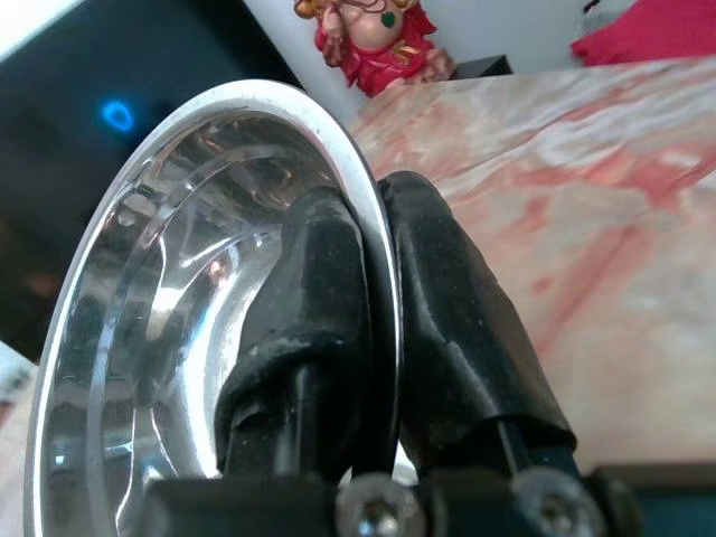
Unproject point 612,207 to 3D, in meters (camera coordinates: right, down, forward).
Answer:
(0.164, -0.034, 0.284)

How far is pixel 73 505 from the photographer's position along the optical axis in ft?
0.476

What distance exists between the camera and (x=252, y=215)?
0.506 ft

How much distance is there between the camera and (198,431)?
0.159m

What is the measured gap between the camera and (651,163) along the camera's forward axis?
293 millimetres

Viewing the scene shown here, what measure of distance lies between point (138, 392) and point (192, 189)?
0.078 metres

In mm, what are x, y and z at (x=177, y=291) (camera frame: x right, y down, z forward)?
(-66, 12, 169)

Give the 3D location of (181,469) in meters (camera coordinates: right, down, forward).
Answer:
(-0.060, 0.072, 0.156)

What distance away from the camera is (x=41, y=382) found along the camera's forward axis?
0.159 meters

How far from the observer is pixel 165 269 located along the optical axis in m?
0.169

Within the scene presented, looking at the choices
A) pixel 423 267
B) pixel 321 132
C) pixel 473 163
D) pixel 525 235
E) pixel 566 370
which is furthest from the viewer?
pixel 473 163

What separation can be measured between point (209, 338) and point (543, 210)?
254 mm

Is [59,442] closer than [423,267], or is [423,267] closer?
[423,267]

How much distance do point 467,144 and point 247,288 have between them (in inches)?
15.10

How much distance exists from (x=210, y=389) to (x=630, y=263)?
222mm

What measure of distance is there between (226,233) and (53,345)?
0.075 meters

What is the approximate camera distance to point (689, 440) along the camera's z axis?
0.167 m

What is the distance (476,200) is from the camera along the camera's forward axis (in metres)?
0.385

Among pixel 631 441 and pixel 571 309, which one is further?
pixel 571 309

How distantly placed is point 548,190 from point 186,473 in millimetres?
300

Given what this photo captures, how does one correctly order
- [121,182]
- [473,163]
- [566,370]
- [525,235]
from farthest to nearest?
[473,163] > [525,235] > [566,370] > [121,182]

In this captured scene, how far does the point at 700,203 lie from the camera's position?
0.811ft

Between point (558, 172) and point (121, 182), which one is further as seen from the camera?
point (558, 172)
